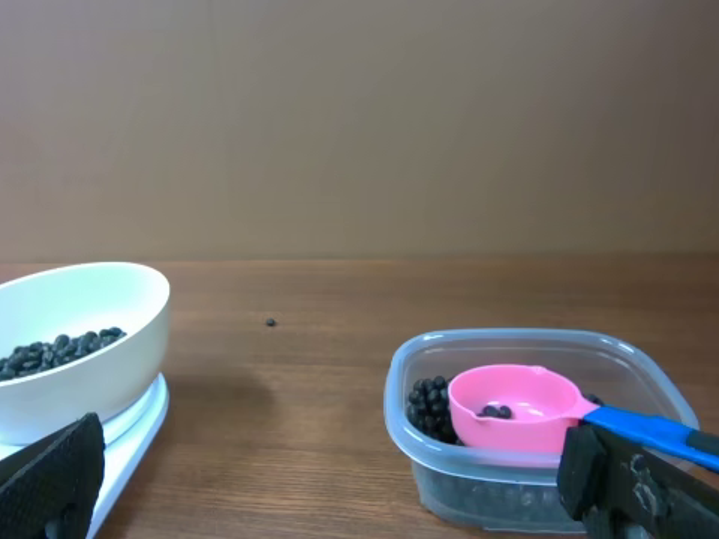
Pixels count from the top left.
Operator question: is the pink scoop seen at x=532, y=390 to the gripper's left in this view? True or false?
false
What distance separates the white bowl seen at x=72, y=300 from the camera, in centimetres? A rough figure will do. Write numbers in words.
forty centimetres
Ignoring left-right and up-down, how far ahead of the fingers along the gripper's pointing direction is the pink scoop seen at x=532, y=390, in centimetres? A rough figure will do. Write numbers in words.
seventeen centimetres
